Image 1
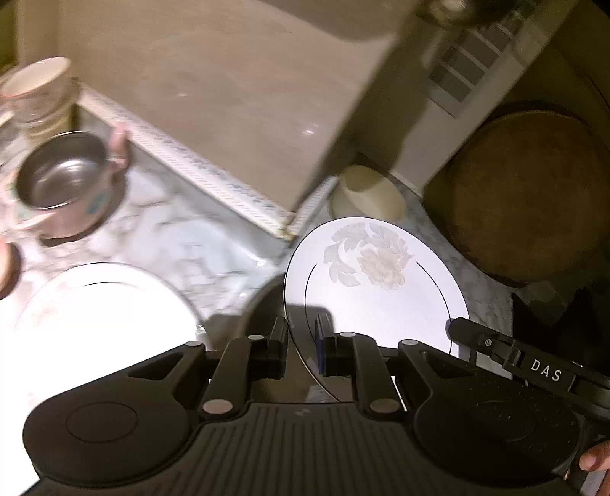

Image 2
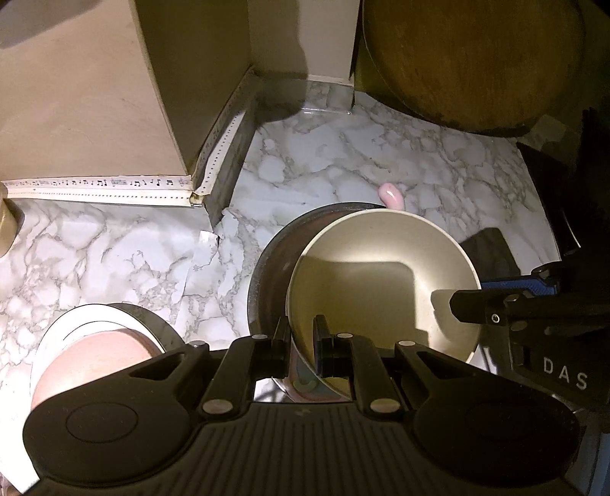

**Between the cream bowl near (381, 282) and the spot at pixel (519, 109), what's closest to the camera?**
the cream bowl near (381, 282)

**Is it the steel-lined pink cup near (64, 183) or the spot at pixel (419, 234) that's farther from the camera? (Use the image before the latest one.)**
the spot at pixel (419, 234)

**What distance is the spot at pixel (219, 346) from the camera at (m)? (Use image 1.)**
approximately 0.269 m

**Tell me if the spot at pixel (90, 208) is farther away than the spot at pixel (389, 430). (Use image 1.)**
yes

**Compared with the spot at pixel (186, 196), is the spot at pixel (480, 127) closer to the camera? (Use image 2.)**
no

